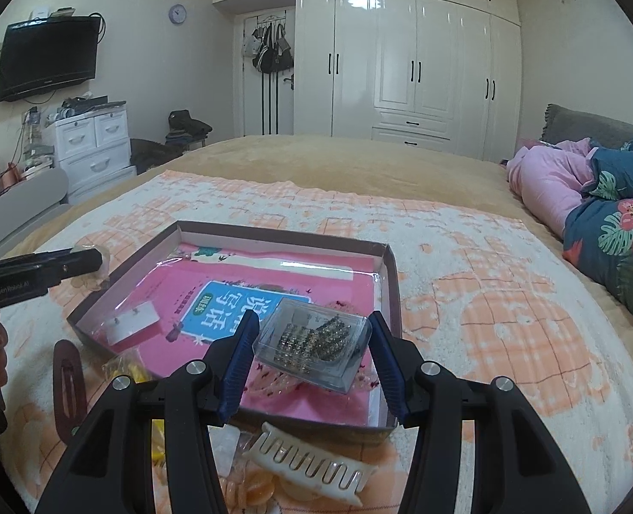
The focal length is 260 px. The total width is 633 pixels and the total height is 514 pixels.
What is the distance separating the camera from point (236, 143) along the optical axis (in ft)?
4.122

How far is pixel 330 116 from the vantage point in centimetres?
233.4

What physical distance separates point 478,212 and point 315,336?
1.981ft

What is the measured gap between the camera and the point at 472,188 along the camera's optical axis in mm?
750

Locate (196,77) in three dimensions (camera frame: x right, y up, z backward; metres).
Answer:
(-1.252, 1.872, -2.060)

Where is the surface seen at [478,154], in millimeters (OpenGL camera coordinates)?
(1654, 1027, -2157)

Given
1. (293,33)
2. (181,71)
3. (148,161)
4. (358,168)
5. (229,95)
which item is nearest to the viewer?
(358,168)

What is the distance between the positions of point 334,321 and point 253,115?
348.0 centimetres

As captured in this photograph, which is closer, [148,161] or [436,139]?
[148,161]

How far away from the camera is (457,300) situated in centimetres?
27.4

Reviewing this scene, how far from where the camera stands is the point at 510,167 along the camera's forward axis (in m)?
0.991

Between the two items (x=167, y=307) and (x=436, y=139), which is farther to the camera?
(x=436, y=139)

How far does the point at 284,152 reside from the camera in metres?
1.031

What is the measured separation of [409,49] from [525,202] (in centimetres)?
215.0

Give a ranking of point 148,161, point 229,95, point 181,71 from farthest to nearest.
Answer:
point 229,95 → point 181,71 → point 148,161

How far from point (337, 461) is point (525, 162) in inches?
35.86

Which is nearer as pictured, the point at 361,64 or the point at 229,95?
the point at 361,64

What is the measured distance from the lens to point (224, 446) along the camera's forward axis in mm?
130

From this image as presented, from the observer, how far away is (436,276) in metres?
0.311

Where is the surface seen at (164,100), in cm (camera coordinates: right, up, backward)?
(-137.3, 141.6, -178.1)

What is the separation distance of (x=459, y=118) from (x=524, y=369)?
8.677 ft

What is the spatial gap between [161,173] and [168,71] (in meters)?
1.869

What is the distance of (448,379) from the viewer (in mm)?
68
